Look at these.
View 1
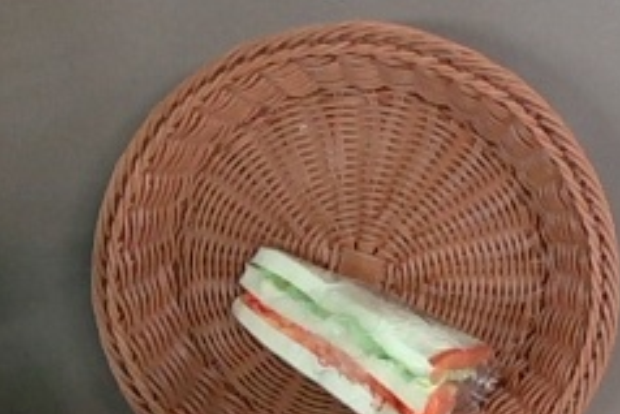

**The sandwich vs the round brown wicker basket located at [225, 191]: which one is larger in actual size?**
the round brown wicker basket

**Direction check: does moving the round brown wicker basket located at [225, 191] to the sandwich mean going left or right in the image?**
right

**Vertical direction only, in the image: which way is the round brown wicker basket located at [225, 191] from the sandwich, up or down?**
up

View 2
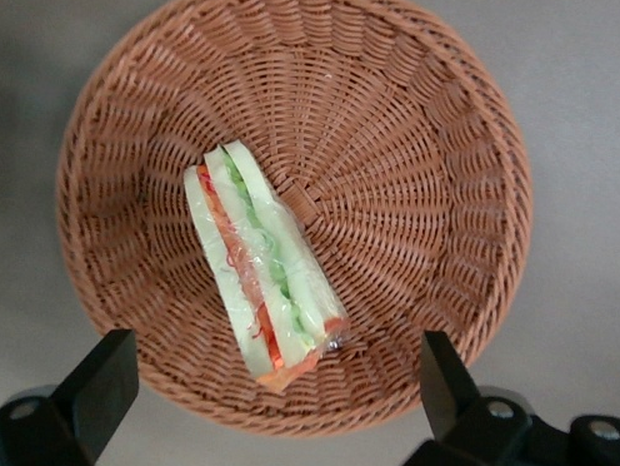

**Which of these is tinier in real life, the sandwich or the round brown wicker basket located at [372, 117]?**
the sandwich

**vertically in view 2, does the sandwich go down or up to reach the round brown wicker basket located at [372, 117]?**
up

